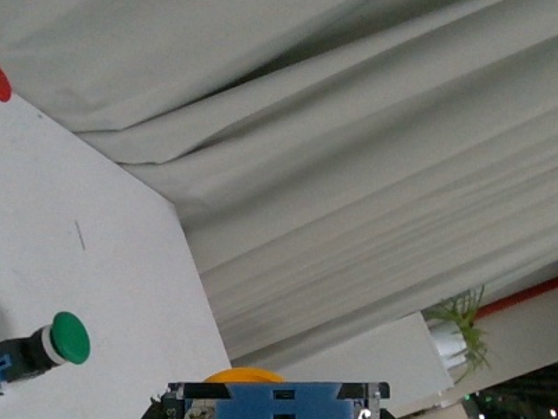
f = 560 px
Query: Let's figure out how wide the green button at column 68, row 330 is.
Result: I'd say 3.5 cm.
